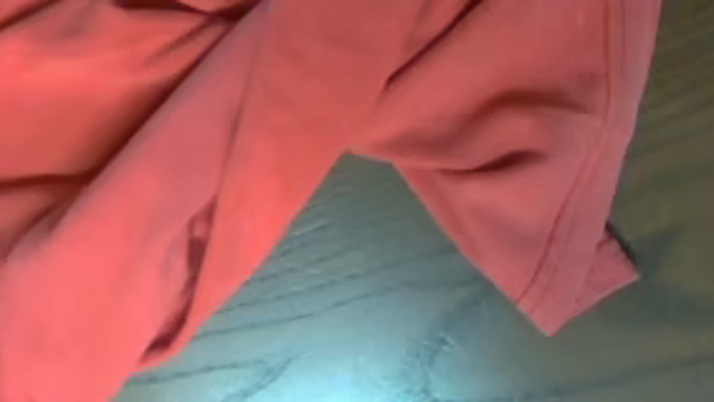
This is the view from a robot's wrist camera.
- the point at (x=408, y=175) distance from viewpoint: 33cm.
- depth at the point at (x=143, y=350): 33cm.
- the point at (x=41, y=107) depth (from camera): 32cm.
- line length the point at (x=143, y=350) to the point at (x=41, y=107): 11cm.
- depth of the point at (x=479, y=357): 34cm.
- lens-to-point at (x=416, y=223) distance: 34cm.
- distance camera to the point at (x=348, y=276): 34cm.
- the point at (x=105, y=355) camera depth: 32cm.
